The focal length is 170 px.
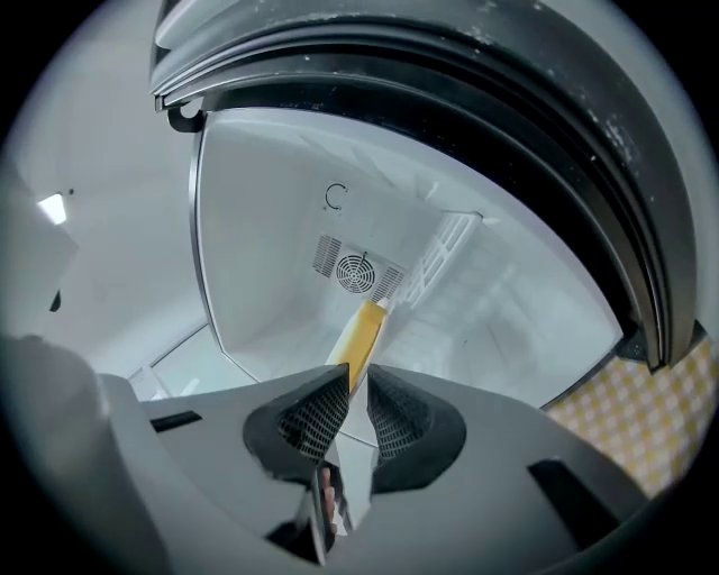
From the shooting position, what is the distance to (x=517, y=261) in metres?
0.215

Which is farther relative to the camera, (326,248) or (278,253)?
(326,248)

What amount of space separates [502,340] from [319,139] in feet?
1.026

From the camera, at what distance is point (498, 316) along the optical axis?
0.231 meters

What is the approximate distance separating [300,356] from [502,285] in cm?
40.8

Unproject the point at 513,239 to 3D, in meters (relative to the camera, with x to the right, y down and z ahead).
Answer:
(0.106, -0.031, 0.092)

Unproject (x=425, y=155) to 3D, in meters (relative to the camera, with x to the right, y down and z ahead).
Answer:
(0.030, -0.058, 0.064)

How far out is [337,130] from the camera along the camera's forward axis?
0.070 m

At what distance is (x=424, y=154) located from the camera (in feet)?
0.209

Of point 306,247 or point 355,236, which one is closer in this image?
point 355,236

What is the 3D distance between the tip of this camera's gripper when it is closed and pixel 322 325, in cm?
32.7

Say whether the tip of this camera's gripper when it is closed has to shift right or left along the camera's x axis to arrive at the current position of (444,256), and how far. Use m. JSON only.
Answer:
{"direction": "right", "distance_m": 0.073}

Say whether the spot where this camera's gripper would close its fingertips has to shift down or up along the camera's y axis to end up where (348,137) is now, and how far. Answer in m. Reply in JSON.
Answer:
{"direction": "up", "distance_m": 0.128}

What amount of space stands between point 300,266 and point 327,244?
0.090 m

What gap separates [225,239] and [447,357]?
0.428 meters

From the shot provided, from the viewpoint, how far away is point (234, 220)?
17.4 centimetres

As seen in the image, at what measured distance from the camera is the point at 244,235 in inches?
7.88

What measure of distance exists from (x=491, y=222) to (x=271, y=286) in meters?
0.348

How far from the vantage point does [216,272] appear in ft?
0.607

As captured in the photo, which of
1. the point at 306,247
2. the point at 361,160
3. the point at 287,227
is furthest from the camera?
the point at 306,247

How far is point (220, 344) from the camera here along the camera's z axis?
256 mm

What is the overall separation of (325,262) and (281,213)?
136 millimetres

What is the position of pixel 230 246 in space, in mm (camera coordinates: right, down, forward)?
(-168, -49, 189)

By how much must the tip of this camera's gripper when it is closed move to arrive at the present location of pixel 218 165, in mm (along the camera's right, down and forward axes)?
(-133, -171, 12)

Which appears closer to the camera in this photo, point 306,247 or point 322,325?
point 306,247

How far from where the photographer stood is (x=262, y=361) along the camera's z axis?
29.0cm

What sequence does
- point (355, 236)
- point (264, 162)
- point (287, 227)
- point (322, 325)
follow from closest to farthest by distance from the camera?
point (264, 162) → point (287, 227) → point (355, 236) → point (322, 325)
